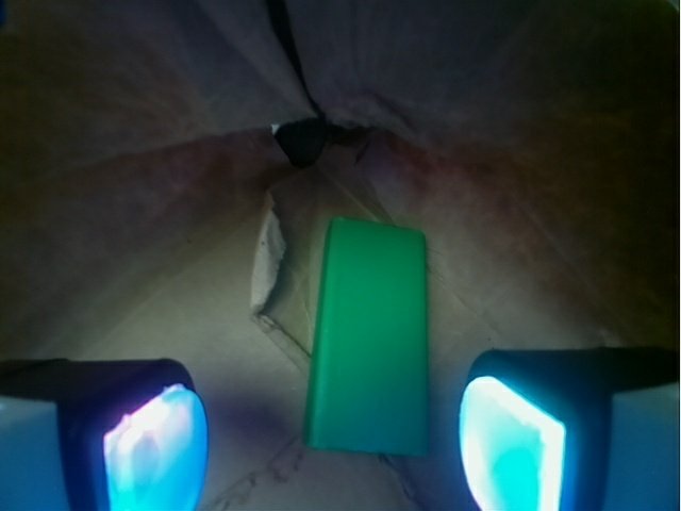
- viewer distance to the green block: 9.2 centimetres
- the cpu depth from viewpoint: Not in this picture
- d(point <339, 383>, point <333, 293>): 2.4 centimetres
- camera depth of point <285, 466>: 9.7 centimetres
